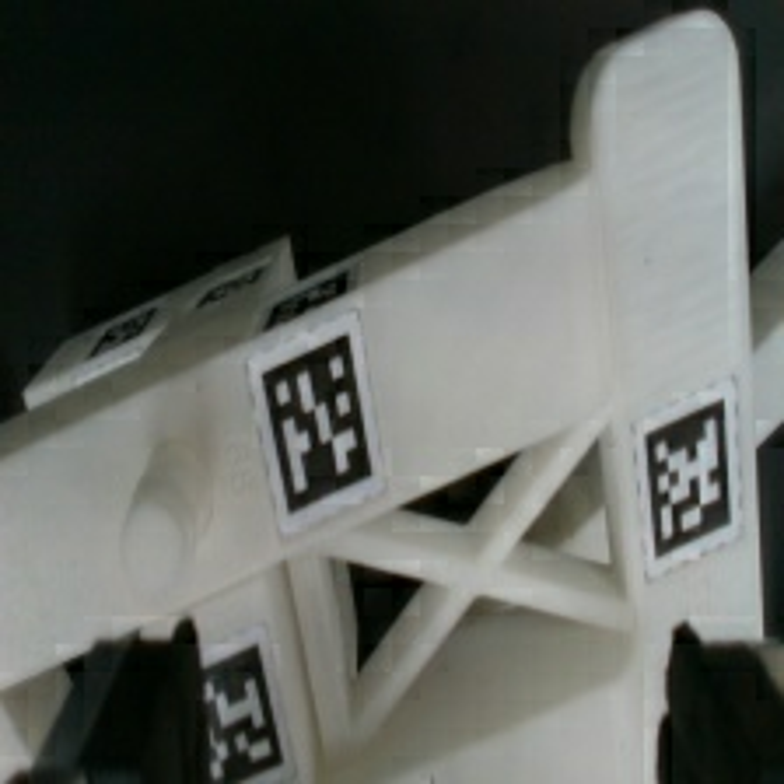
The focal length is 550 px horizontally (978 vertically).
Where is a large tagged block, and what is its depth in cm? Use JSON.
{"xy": [568, 344], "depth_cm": 12.2}
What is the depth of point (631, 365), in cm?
13.2
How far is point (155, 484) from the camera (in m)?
0.115
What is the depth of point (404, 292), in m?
0.119
